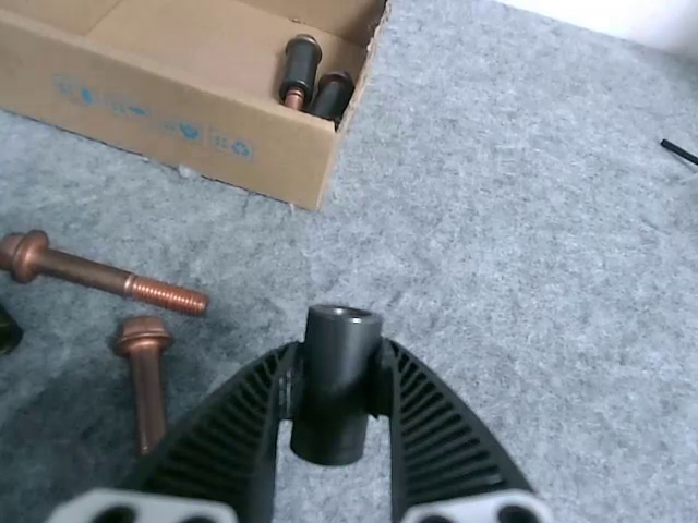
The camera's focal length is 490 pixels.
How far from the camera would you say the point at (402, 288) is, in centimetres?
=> In camera coordinates, the point at (402, 288) has a depth of 21.9 cm.
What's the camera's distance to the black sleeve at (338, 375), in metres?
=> The estimated depth of the black sleeve at (338, 375) from the camera is 0.120 m.
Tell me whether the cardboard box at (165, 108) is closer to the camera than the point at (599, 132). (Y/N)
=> Y
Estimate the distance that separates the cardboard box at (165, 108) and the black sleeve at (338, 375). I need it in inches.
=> The cardboard box at (165, 108) and the black sleeve at (338, 375) are 5.6 in apart.
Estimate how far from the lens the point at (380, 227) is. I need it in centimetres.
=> The range from the camera to the point at (380, 227) is 23.6 cm.
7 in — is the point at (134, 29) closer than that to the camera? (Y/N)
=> N
